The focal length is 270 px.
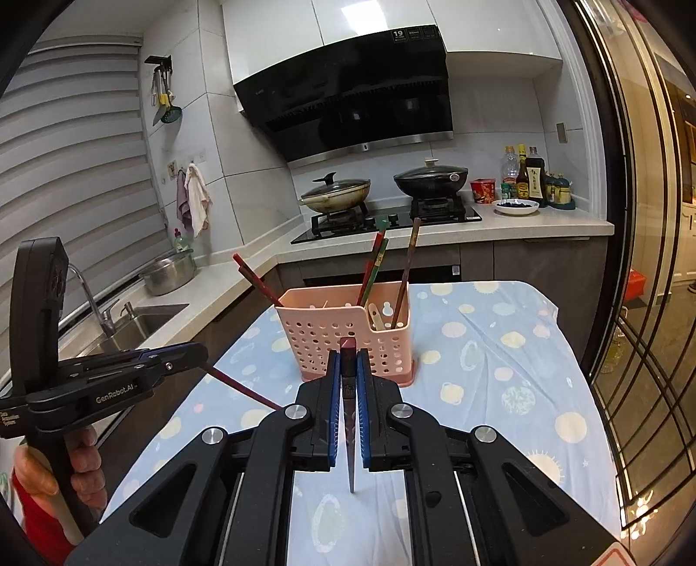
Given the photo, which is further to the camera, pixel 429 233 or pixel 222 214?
pixel 222 214

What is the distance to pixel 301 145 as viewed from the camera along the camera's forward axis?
1.247m

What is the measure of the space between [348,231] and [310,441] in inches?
41.07

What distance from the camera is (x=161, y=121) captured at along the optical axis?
779mm

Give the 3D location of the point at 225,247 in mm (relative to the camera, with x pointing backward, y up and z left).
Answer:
(-1076, 197, 539)

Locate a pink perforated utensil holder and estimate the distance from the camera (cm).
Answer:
[315, 325], 36.3 cm

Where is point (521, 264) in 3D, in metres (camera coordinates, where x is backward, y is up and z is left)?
(-0.794, 0.099, -0.594)

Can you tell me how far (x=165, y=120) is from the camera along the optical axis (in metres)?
0.781

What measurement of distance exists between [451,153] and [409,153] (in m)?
0.220

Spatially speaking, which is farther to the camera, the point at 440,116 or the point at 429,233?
the point at 440,116

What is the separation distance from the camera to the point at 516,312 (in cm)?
46.6

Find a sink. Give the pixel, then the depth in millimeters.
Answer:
(130,322), 769 millimeters

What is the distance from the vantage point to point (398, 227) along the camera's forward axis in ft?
3.139

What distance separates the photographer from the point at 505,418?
0.280 m

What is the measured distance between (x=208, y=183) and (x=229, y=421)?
3.167 feet

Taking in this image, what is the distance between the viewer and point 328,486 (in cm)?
25.5

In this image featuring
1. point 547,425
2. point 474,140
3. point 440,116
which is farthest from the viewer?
point 474,140

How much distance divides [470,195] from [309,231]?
82.1cm

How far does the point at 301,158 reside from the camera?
132.3 centimetres

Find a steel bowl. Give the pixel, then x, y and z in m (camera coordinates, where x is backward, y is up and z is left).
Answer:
(169, 274), at (-0.905, 0.073, 0.720)
